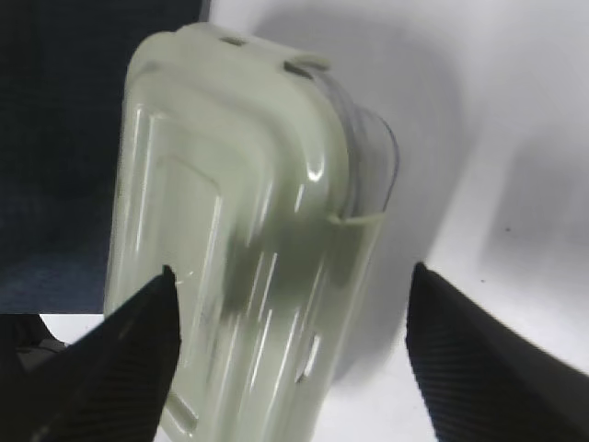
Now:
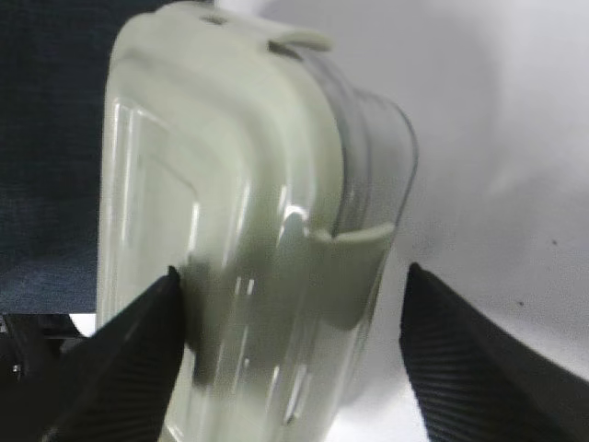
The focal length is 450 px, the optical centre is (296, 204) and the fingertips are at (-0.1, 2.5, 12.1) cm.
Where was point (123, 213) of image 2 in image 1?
[141, 209]
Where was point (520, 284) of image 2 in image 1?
[480, 264]
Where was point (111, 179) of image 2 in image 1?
[130, 177]
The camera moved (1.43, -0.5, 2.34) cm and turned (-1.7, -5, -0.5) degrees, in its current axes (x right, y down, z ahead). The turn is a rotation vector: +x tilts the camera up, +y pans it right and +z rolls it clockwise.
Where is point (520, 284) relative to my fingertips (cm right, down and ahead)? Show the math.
Match in image 1: (480, 264)
Lens distortion: small
Corrected for the turn = (480, 264) rotated by (1.7, 5, 0.5) degrees = (526, 254)
Disparity in y = 254 - 284 = -30 px
Pixels from centre = 254 - 204 = 50 px
Depth = (focal length × move down - pixels from centre × move ahead) / disparity = (450 × (-0.5) - 50 × 2.34) / (-30) = (-225 - 117) / (-30) = -342 / (-30) = 11.4 cm
Right of the camera = (x - centre x) × depth / focal length = (520 - 296) × 11.4 / 450 = 5.7 cm
Down from the camera = (y - centre y) × depth / focal length = (284 - 204) × 11.4 / 450 = 2.0 cm
Offset = (right, down, depth) - fingertips = (5.7, 2.0, 11.4) - (-0.1, 2.5, 12.1) = (5.8, -0.5, -0.7) cm
Would closing now pinch that exact spot? no
